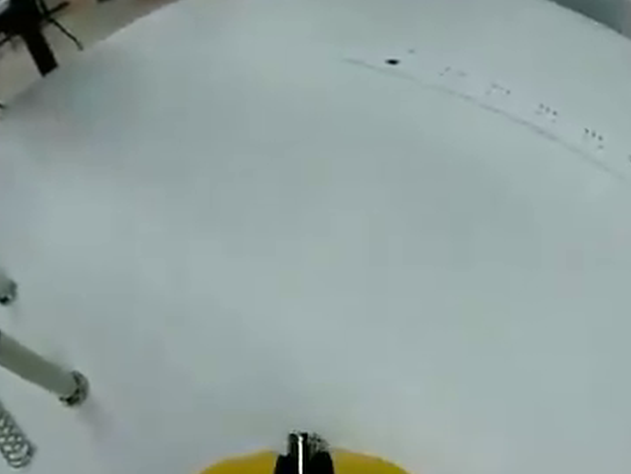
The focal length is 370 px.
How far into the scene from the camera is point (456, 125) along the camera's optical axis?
229 mm

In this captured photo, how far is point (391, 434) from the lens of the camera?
11.7 cm

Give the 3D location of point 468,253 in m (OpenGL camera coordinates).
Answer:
(0.071, -0.006, -0.164)

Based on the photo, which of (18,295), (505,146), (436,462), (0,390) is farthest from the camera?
(505,146)

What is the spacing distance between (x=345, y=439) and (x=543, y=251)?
0.131 m

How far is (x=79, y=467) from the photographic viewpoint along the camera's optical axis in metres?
0.109

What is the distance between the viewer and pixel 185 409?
12.6cm

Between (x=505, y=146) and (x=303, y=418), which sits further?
(x=505, y=146)

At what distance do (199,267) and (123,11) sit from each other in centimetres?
500.7

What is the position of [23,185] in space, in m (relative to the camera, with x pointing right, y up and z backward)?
(-0.238, 0.053, -0.238)

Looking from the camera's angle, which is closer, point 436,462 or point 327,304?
point 436,462

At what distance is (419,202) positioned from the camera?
0.608ft

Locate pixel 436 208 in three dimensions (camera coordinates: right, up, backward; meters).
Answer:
(0.061, 0.016, -0.182)

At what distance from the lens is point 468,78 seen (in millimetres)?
275

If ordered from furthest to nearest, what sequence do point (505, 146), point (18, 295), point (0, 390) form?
point (505, 146) > point (18, 295) > point (0, 390)

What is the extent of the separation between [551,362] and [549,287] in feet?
0.125

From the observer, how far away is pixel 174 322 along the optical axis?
151 millimetres

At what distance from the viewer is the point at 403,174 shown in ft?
0.652

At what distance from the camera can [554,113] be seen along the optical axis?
0.245 m

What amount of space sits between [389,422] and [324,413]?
24 mm

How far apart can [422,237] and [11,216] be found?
284 millimetres

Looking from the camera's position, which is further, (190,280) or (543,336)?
(190,280)

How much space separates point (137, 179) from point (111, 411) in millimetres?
145
